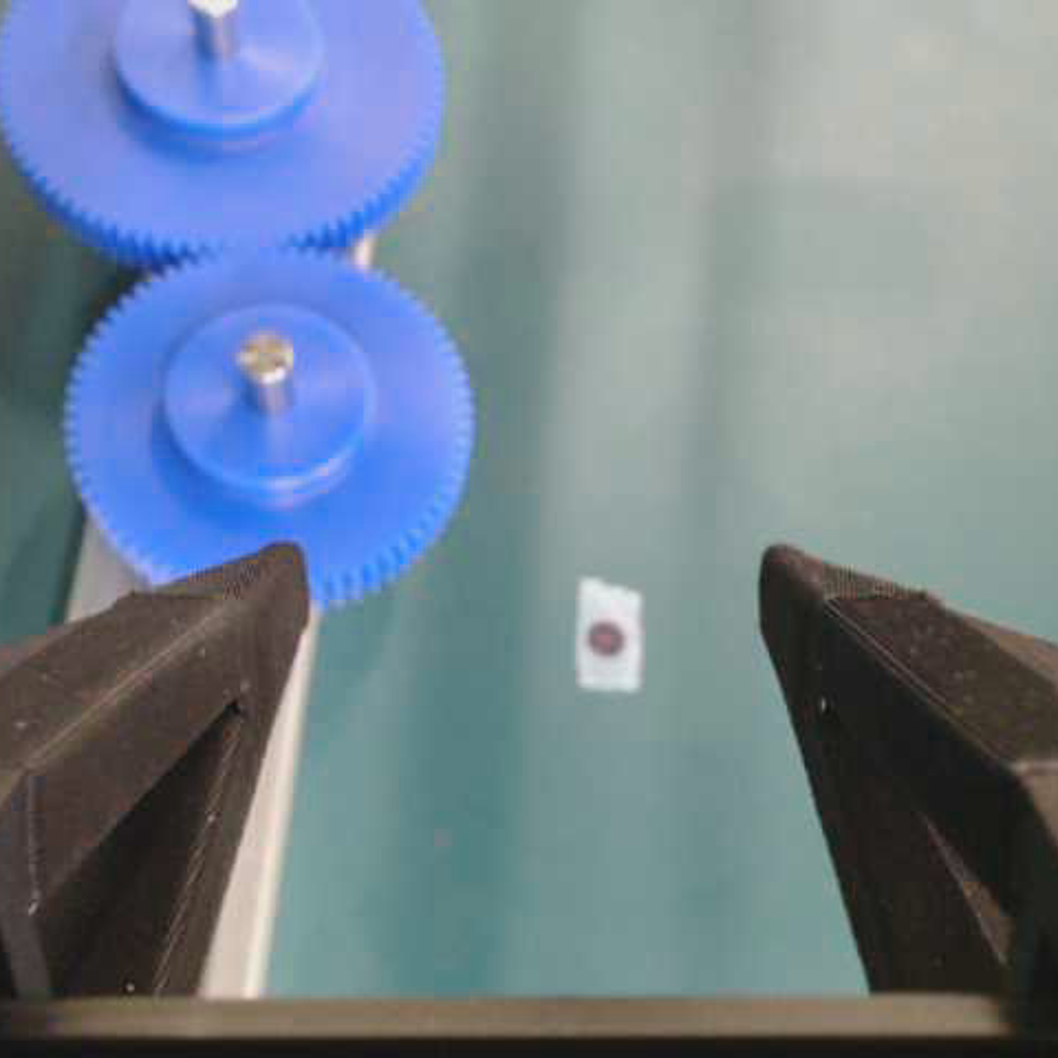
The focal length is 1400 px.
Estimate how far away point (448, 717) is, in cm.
36.9
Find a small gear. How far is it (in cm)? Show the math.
Location: (265, 397)
Edges: (68, 391), (471, 452)
Apparent size = √((471 − 68)² + (452 − 391)²) = 408 px
Actual size ≈ 10.0 cm
Distance from the camera = focal length × actual size ÷ apparent size = 1400 × 10.0 ÷ 408 = 34.3 cm
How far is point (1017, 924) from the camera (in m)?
0.10
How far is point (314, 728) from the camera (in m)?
0.36
